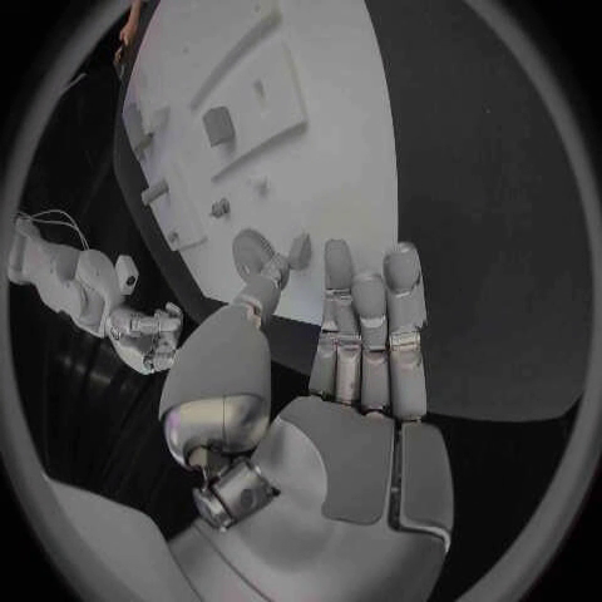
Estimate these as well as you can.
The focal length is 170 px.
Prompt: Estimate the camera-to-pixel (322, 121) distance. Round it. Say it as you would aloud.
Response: Eight centimetres

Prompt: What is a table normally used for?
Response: Holding things at a convenient height

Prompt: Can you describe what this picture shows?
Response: A grey robotic hand reaches toward a white surface with small parts on it, including a round ridged disc, while another robotic hand is visible on the left.

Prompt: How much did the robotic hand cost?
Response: I can't tell its price from the photo.

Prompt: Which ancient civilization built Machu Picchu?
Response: The Inca

